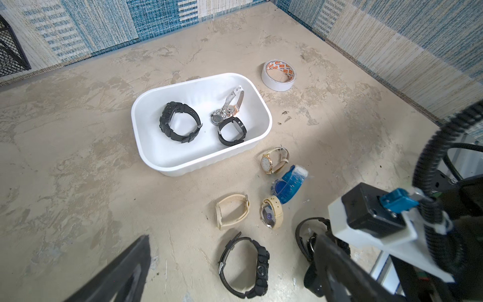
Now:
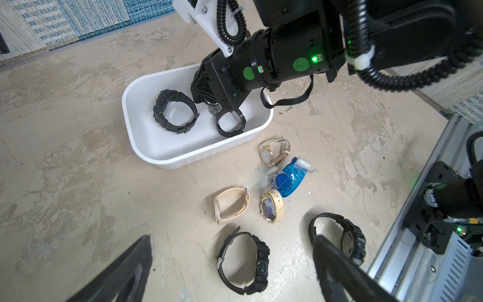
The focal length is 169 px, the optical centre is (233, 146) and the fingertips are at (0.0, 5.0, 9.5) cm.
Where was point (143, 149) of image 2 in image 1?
[149, 157]
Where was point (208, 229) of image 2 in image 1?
[210, 234]
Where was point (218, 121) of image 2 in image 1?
[220, 131]
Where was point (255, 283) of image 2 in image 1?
[256, 287]
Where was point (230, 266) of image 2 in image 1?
[231, 272]
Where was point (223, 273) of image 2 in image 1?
[224, 278]
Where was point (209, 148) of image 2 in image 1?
[212, 156]
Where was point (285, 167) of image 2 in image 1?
[284, 174]
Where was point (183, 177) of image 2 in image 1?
[187, 184]
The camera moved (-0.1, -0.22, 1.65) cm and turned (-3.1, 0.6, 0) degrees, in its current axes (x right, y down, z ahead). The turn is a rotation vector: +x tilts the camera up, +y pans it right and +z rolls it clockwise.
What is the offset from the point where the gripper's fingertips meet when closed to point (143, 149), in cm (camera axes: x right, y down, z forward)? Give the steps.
Match in image 1: (149, 157)
Lens distortion: small
Without the rotation = (149, 157) rotated by (3.1, -0.6, 0) degrees = (147, 148)
Parallax in x = 147 - 143 = 4 px, too small to triangulate
Depth ≈ 26.8 cm
Right of the camera = (x - centre x) × depth / focal length = (143 - 233) × 26.8 / 169 = -14.3 cm
Down from the camera = (y - centre y) × depth / focal length = (149 - 146) × 26.8 / 169 = 0.5 cm
From the fingertips = (right, down, depth) - fingertips = (-14.3, 0.5, 26.8) - (0.0, 5.0, 9.5) = (-14.3, -4.5, 17.3) cm
Is that point where the fingertips would close? no
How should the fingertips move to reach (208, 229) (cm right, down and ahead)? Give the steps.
Match in image 1: (210, 234)
Lens distortion: small
Without the rotation = (210, 234) rotated by (3.1, -0.6, 0) degrees = (209, 223)
Parallax in y = 223 - 229 = -6 px, too small to triangulate
Depth ≈ 27.2 cm
Right of the camera ≈ -3.9 cm
Down from the camera ≈ 12.5 cm
From the fingertips = (right, down, depth) - fingertips = (-3.9, 12.5, 27.2) - (0.0, 5.0, 9.5) = (-3.9, 7.5, 17.7) cm
Is that point where the fingertips would close? no
